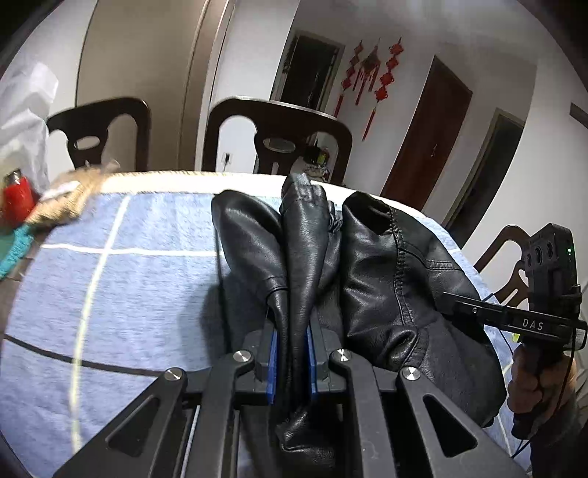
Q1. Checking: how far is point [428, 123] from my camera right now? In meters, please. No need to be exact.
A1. 1.9

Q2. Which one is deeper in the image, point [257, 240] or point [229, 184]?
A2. point [229, 184]

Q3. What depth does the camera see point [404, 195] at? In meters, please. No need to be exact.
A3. 2.6

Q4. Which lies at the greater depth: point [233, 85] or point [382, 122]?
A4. point [382, 122]

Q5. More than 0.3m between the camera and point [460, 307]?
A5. no

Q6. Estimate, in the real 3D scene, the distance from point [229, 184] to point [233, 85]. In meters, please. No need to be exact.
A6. 1.5

